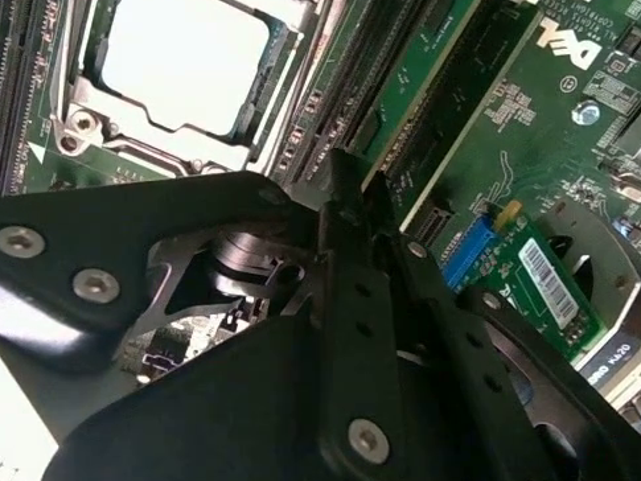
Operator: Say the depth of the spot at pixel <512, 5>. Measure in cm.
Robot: 13.6
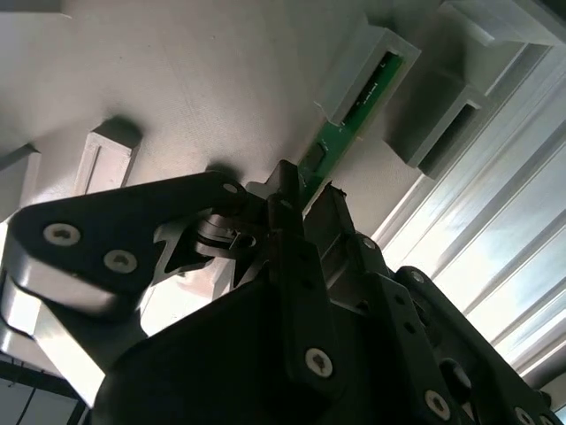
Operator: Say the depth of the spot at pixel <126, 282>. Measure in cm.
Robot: 6.9
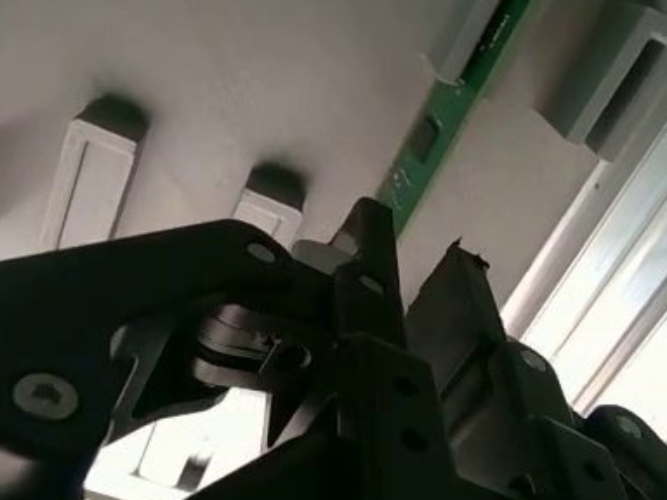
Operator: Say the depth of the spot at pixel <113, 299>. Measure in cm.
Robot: 9.1
